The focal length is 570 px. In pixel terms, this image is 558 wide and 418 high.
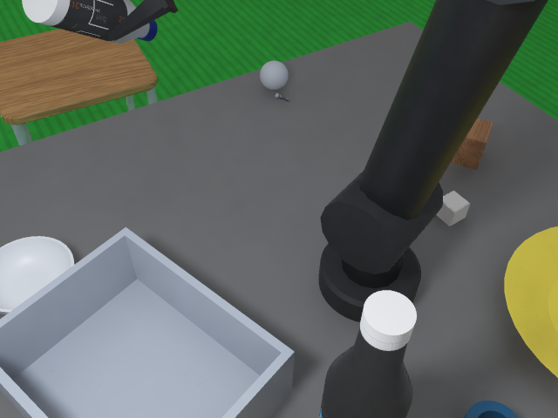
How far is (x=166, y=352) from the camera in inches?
21.83

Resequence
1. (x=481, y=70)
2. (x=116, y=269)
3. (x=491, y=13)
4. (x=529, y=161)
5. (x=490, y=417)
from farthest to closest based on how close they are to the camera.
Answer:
(x=529, y=161) > (x=116, y=269) > (x=490, y=417) > (x=481, y=70) > (x=491, y=13)

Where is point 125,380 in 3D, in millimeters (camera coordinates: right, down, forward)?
(-145, 161, 534)

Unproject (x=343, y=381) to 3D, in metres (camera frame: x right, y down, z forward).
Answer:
(0.042, 0.112, 0.367)

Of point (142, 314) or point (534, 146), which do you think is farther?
point (534, 146)

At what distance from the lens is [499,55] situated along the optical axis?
35.2 centimetres

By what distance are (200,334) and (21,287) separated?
7.97 inches

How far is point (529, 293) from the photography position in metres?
0.598

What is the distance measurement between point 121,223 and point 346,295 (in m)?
0.285

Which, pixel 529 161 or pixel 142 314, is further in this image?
pixel 529 161

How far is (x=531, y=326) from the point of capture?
56.7 cm

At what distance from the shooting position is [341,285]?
57.3 cm

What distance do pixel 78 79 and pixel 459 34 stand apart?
148.8 cm

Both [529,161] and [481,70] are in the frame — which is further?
[529,161]

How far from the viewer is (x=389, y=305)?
1.066ft

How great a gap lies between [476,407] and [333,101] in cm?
48.9

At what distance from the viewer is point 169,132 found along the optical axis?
79.0 cm

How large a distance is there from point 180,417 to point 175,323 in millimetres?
99

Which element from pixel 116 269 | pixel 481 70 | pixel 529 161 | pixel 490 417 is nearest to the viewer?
pixel 481 70

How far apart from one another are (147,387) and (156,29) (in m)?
0.438

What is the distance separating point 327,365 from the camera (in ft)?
1.807

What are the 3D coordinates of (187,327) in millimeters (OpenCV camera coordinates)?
(-92, 120, 574)

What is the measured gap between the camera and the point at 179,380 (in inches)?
21.03
